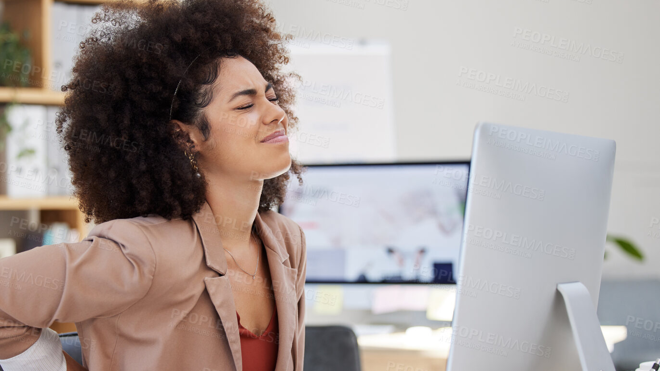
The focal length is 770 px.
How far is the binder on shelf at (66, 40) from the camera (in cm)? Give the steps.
Opposite edges: (59, 1), (59, 90)
Actual size: about 37.8 cm
Size in the image = 90 - 1 = 89 px
Depth = focal length * actual size / size in the image = 770 * 37.8 / 89 = 327.0 cm
